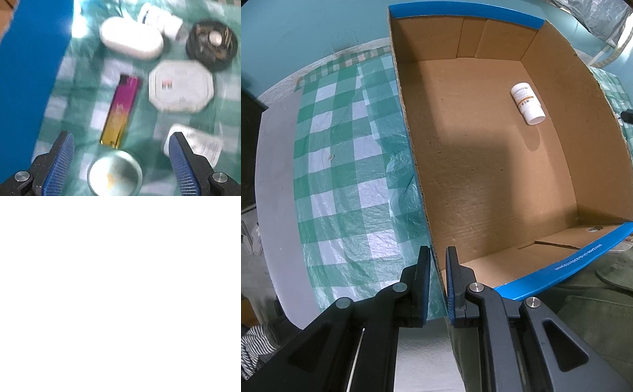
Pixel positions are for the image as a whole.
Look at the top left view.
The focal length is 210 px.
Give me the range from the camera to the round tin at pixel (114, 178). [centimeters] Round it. 15
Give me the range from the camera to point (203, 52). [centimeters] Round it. 21
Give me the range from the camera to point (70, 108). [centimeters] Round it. 23
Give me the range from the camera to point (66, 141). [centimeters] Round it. 11
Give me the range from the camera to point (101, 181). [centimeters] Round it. 15
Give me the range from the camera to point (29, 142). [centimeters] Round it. 21
